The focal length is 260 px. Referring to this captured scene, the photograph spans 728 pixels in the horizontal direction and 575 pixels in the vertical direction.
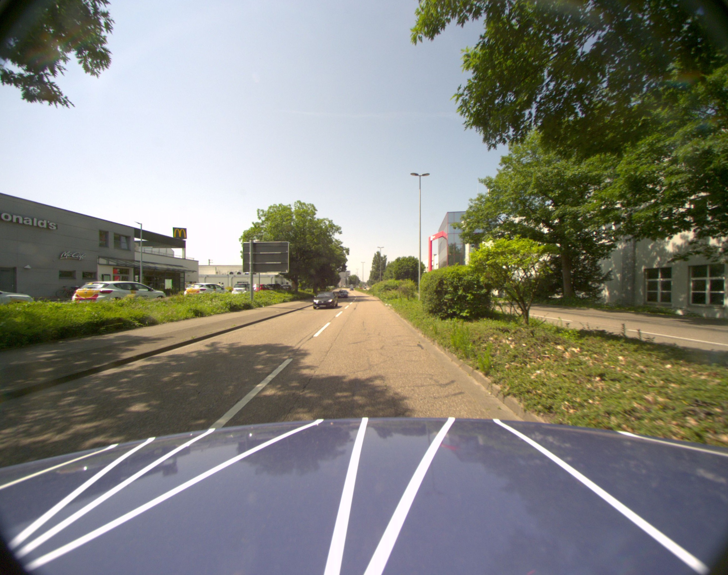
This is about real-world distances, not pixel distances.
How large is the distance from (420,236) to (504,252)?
46.1ft

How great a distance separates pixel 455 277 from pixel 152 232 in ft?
122

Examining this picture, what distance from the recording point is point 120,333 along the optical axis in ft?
28.6

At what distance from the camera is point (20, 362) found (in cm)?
556

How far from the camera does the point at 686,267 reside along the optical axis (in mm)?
19508

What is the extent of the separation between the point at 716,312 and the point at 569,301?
27.1 feet

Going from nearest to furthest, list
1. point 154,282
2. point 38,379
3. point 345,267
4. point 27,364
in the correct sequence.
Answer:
point 38,379 < point 27,364 < point 154,282 < point 345,267

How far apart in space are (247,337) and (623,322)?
18192 millimetres

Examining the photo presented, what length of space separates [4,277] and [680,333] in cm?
3942

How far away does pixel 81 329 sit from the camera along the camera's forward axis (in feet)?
24.7

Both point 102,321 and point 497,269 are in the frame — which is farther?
point 102,321

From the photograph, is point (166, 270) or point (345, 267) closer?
point (166, 270)

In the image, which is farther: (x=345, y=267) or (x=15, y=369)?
(x=345, y=267)

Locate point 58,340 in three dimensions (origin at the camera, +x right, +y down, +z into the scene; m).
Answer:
(-8.42, 1.39, 7.01)

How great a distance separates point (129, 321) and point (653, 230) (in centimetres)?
2279

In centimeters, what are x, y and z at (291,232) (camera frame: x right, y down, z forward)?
(-886, -695, 3048)

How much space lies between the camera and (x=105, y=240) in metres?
26.2

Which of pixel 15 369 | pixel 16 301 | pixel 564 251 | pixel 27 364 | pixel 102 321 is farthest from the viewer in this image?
pixel 564 251

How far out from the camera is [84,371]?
16.9ft

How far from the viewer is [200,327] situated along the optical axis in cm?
1050

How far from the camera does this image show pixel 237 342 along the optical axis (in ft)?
27.5

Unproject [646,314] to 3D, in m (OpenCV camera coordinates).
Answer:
(16.55, 1.44, 15.06)

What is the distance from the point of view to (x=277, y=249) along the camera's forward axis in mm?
19290
